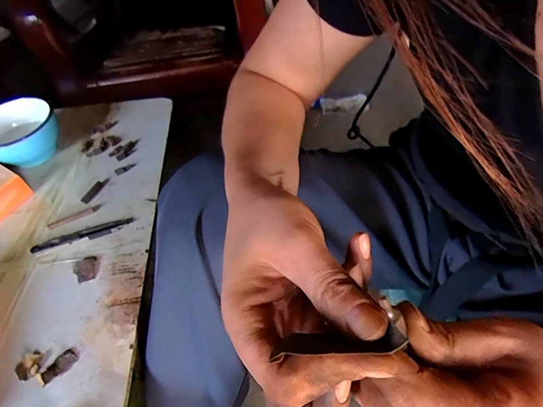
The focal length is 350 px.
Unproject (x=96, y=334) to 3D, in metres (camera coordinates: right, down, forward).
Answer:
(-0.220, 0.163, 0.425)

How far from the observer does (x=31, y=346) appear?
41.2 cm

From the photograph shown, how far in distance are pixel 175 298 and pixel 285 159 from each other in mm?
199

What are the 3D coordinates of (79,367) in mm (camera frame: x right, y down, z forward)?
(-226, 193, 398)

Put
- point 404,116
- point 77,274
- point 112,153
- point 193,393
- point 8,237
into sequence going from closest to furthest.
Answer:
point 193,393, point 77,274, point 8,237, point 112,153, point 404,116

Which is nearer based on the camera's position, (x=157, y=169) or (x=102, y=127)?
(x=157, y=169)

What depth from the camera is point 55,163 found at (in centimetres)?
63.3

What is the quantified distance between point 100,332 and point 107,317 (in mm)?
19

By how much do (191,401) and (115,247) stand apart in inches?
9.29

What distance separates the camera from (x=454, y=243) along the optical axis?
1.406 feet

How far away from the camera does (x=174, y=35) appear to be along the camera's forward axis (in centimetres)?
126.4

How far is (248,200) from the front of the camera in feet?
0.660

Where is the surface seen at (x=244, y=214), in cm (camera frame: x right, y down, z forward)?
(-1.6, 0.6, 19.6)

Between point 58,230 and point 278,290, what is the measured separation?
0.482 metres

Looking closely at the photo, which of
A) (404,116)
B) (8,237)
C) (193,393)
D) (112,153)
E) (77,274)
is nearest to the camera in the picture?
(193,393)

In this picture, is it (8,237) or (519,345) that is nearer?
(519,345)

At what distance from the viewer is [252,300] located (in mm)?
169

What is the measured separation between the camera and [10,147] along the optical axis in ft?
1.825

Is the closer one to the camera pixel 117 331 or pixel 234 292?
pixel 234 292

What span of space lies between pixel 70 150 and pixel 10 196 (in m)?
0.140

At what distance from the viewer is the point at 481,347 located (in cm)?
16.3

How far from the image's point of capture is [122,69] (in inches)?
45.92

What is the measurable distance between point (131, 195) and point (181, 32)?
3.064ft
